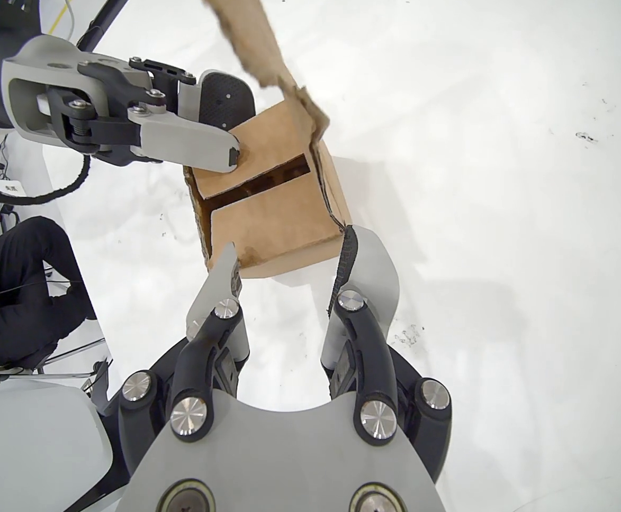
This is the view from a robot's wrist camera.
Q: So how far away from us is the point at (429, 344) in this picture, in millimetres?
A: 171 millimetres
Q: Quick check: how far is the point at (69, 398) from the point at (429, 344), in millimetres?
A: 467 millimetres
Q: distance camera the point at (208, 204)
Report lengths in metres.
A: 0.15 metres
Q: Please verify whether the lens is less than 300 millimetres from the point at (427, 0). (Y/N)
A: Y
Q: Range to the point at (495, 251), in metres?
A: 0.16 metres
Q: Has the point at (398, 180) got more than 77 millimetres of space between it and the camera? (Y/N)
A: Y
